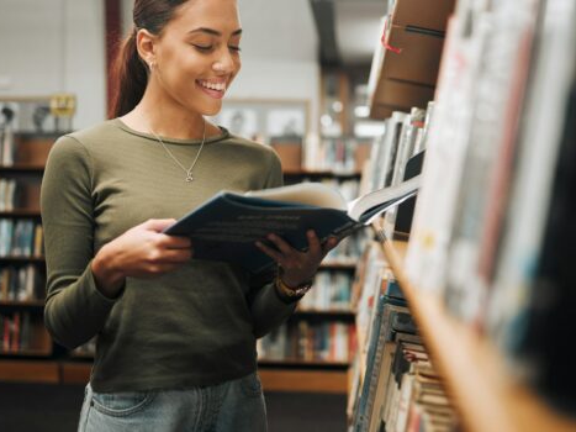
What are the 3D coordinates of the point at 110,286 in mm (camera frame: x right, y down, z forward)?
(-288, 115, 1141)

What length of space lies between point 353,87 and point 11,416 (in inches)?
211

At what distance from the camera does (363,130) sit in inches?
326

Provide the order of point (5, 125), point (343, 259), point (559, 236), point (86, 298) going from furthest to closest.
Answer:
point (5, 125), point (343, 259), point (86, 298), point (559, 236)

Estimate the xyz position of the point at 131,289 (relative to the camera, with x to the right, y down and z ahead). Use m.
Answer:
(-0.28, 0.13, 1.26)

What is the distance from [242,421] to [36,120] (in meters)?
6.17

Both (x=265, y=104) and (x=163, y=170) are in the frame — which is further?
(x=265, y=104)

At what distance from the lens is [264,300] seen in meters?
1.35

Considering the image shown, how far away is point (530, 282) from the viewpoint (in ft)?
1.07

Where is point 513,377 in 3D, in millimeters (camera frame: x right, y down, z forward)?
(109, 78, 334)

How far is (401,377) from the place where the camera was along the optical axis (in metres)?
1.22

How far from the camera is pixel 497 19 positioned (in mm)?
451

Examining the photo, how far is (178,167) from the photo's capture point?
4.29 ft

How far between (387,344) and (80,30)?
6.50 meters

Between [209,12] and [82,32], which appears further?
[82,32]

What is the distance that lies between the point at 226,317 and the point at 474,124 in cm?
90

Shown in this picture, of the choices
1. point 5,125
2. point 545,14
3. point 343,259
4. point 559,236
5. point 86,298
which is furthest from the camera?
point 5,125

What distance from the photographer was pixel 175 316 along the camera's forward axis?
1.26 meters

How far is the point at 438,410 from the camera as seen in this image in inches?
35.2

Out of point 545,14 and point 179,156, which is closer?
point 545,14

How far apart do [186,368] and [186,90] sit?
0.50 metres

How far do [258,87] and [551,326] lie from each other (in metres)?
7.21

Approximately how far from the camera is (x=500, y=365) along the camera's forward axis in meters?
0.34
